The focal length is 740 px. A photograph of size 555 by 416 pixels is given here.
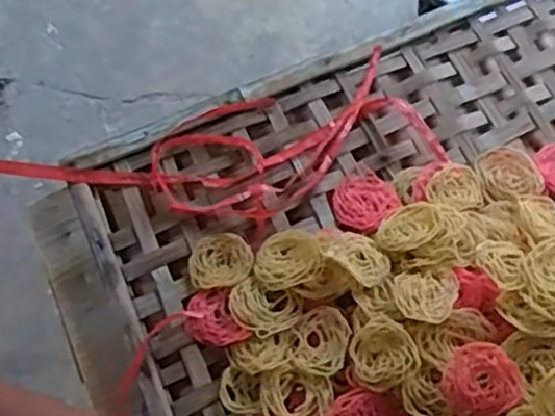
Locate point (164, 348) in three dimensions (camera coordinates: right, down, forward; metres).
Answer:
(-0.105, 0.131, 0.691)

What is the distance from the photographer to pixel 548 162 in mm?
766

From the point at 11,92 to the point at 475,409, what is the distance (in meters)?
1.33

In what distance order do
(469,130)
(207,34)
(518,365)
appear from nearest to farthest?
(518,365), (469,130), (207,34)

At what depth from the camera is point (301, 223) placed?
29.71 inches

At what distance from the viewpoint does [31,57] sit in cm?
167.2

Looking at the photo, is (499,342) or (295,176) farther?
(295,176)

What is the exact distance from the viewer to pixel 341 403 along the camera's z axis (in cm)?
64.4

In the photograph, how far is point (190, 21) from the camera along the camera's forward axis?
5.748ft

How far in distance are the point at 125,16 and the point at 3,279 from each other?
0.69 m

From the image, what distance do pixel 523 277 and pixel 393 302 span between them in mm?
117

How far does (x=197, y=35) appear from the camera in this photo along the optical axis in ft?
5.70

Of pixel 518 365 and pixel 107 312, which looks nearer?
pixel 518 365

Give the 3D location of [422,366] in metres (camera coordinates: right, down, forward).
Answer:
(0.125, 0.137, 0.636)

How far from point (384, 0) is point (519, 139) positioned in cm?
111.6

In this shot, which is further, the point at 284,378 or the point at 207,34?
the point at 207,34

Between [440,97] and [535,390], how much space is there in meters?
0.34

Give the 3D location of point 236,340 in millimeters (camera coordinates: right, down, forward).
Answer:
(-37, 123, 686)

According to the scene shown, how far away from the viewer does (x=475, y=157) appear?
78.5cm

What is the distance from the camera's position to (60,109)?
1634 mm

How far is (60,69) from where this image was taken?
1653 mm

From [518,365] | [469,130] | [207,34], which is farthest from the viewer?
[207,34]

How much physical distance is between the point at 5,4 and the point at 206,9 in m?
0.46
